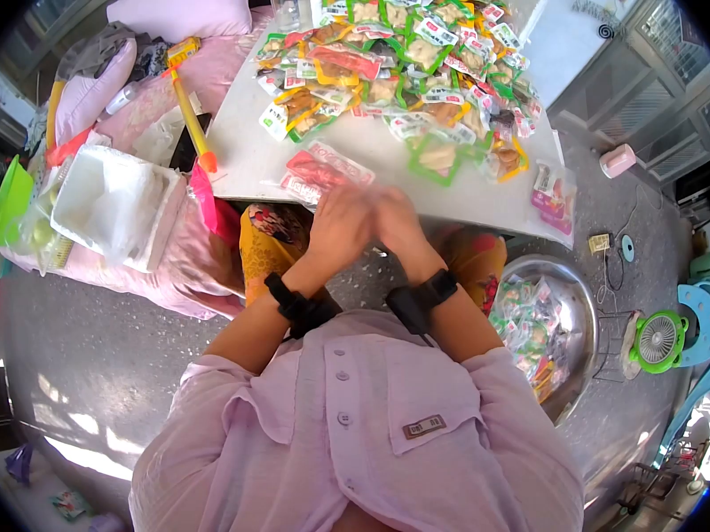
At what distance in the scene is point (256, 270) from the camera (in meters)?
0.446

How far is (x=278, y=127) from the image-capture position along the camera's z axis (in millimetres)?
442

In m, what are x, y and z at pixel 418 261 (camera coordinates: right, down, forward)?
(0.085, -0.006, 0.358)

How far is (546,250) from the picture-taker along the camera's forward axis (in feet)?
3.157

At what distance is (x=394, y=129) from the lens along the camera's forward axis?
0.462 meters

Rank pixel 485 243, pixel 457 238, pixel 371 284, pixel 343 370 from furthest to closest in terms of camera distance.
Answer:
pixel 371 284, pixel 457 238, pixel 485 243, pixel 343 370

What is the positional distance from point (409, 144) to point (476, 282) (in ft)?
0.917

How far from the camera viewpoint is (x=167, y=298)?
0.462m

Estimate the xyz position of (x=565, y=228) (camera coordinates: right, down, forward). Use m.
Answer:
(0.430, -0.076, 0.428)

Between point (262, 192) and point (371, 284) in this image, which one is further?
point (371, 284)

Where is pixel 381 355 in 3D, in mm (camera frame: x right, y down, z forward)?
(29, 97, 285)

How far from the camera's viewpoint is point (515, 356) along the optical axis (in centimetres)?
77.9

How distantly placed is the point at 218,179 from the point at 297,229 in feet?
0.611

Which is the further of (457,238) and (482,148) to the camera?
(457,238)

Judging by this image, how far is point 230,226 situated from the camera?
1.869 feet

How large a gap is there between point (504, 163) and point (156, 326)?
4.034 feet

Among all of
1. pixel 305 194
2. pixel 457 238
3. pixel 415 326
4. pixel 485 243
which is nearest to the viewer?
pixel 415 326

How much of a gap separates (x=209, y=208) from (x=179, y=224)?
0.106 m

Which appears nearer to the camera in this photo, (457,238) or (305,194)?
(305,194)

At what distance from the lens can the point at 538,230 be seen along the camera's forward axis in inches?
17.57

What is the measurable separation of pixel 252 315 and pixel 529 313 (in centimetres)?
91.8

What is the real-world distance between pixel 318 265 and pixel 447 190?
0.266 meters

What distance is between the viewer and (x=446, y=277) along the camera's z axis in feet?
1.125
